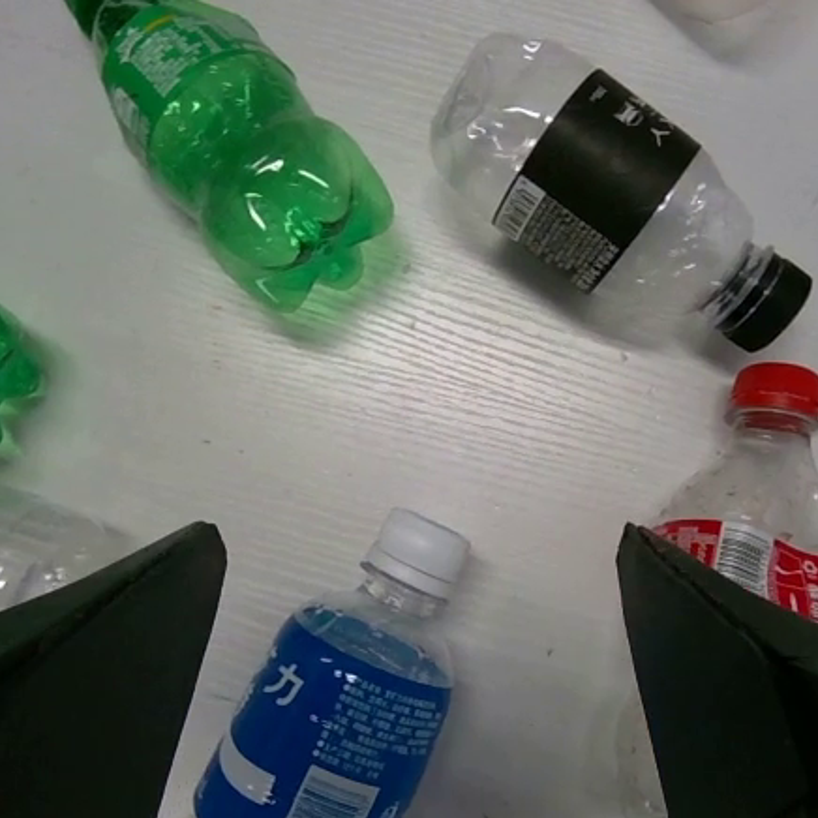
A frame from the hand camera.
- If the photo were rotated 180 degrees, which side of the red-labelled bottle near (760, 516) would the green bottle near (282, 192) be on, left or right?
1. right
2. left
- 1
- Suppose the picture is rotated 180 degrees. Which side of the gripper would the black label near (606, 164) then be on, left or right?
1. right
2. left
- 2
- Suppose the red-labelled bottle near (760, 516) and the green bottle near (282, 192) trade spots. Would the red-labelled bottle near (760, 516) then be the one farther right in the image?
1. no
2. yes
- 1
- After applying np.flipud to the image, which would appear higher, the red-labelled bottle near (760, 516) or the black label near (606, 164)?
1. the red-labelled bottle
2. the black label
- 1
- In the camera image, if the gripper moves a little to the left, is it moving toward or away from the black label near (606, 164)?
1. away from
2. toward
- 1
